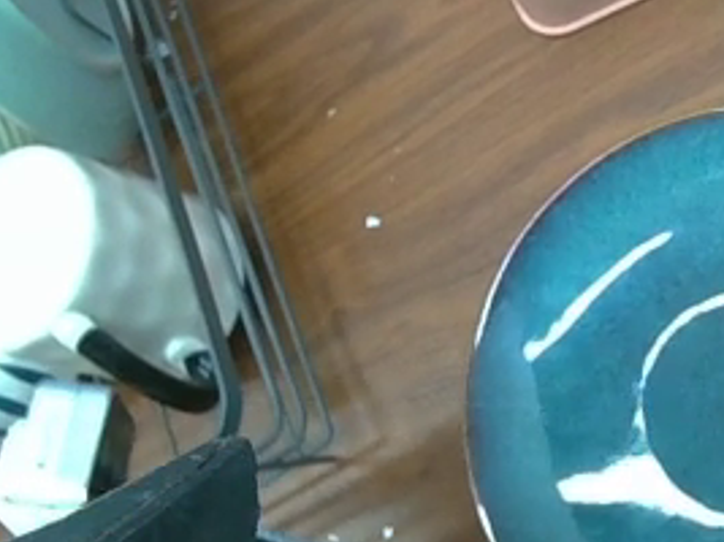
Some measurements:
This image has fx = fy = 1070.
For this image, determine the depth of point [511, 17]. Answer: 0.476 meters.
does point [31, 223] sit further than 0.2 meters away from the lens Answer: yes
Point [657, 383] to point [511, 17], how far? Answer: 0.181 meters
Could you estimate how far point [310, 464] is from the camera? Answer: 0.479 meters, roughly.
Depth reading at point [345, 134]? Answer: The camera is 0.509 meters from point [345, 134].
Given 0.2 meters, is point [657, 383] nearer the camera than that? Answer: no
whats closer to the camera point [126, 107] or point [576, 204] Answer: Point [576, 204] is nearer.
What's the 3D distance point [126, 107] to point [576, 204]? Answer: I get 0.219 meters.
